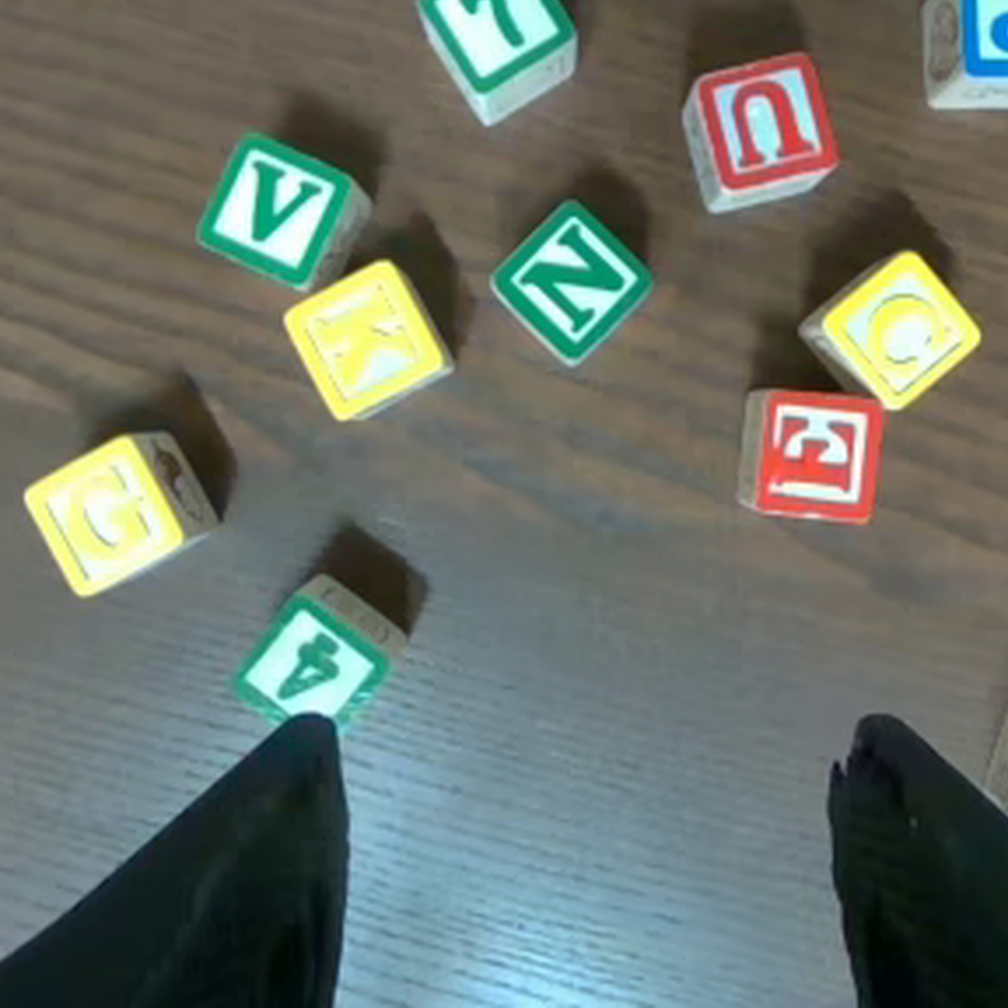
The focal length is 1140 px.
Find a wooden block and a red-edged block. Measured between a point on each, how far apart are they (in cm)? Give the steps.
Wooden block: at (120, 505), depth ≈ 27.4 cm
Red-edged block: at (757, 117), depth ≈ 28.1 cm
Gap across the image ≈ 18.2 cm
Depth gap = 28.1 − 27.4 = 0.7 cm
Straight-line distance = √(gap across the image² + depth gap²) = √(18.2² + 0.7²) = 18.2 cm
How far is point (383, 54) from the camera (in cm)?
30.9
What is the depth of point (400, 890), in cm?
30.3
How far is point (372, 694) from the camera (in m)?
0.30
